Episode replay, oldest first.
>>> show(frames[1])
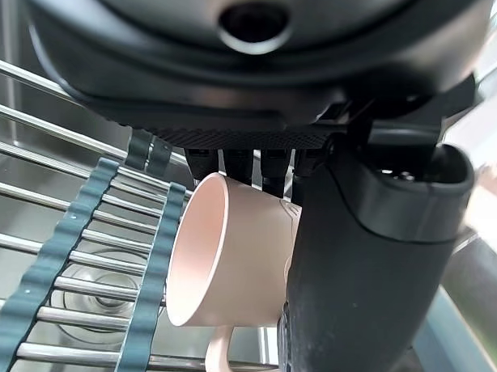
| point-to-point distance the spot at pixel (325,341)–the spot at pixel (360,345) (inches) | 0.4 |
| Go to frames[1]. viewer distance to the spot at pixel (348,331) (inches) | 2.5 |
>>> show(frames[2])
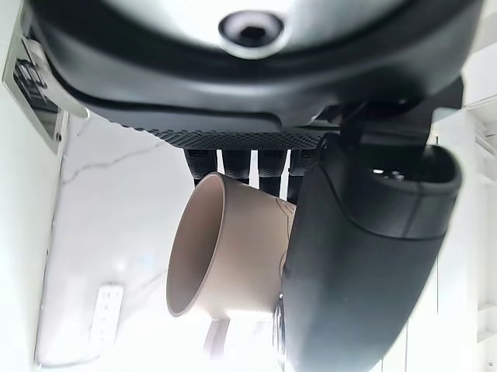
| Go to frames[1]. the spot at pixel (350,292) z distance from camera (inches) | 2.3 |
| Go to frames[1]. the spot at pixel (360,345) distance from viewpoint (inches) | 2.5 |
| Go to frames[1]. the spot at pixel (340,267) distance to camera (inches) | 2.3 |
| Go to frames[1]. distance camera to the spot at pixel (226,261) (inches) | 3.8 |
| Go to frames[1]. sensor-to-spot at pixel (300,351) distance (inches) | 3.0 |
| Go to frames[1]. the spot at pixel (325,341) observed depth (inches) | 2.7 |
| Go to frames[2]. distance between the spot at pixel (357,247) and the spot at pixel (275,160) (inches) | 3.7 |
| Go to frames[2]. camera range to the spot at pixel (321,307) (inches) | 2.7 |
